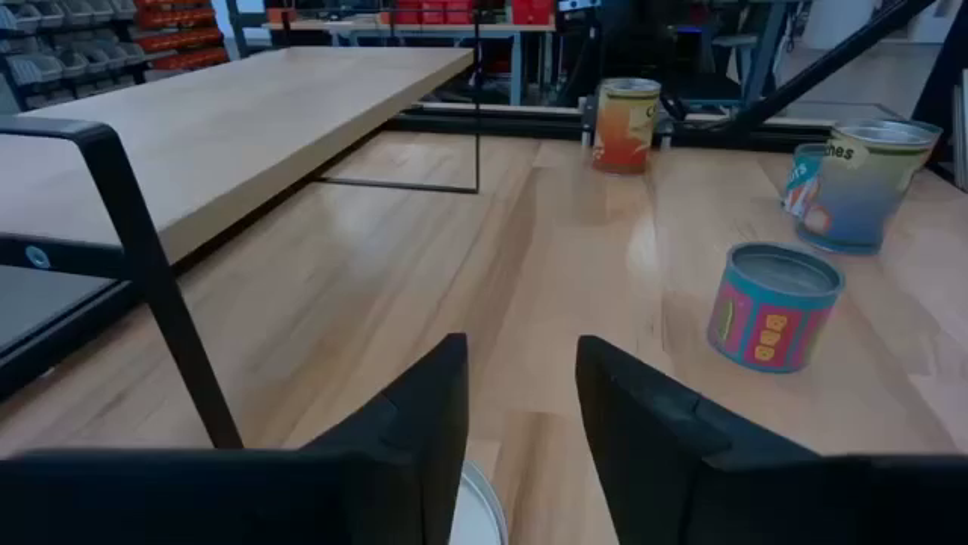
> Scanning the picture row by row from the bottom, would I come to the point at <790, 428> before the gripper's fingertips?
yes
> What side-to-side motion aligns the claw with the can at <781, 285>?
right by 16.8 cm
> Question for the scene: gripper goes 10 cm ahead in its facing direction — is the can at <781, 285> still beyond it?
yes
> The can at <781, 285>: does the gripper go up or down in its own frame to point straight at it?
down
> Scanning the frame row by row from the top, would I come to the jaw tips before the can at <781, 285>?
no
